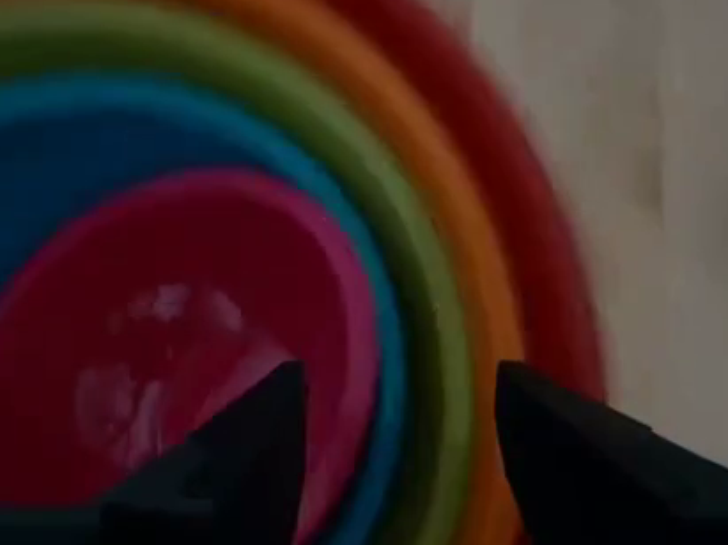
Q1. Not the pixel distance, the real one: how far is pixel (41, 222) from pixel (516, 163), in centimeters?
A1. approx. 12.4 centimeters

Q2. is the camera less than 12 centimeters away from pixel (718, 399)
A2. nope

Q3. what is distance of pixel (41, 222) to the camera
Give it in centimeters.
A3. approx. 15.3 centimeters

